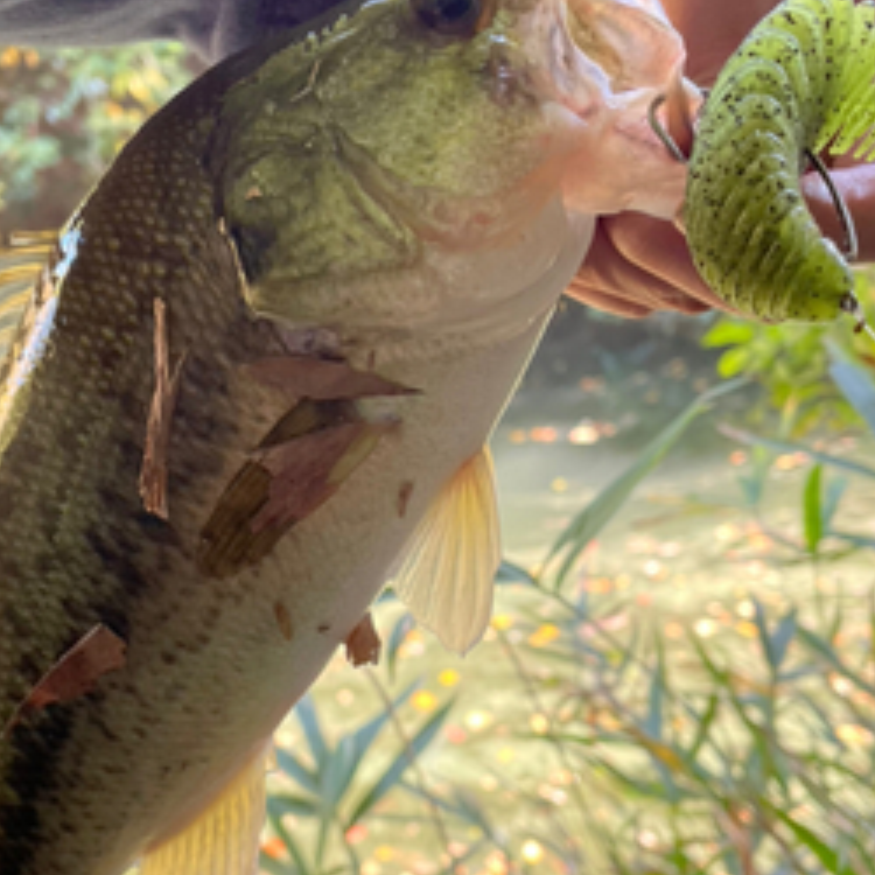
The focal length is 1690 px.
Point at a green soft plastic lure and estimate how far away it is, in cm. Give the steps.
Pixel: (789, 127)
Edge pixels: (736, 309), (869, 1)
Apparent size = √((869 - 736)² + (309 - 1)²) = 335 px
Physical size ≈ 5.8 cm
Distance = focal length · physical size / apparent size = 1690 · 5.8 / 335 = 29.3 cm
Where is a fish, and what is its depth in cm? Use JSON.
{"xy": [222, 491], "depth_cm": 36.8}
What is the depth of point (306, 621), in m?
0.379
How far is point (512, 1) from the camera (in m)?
0.351
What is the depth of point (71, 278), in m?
0.376
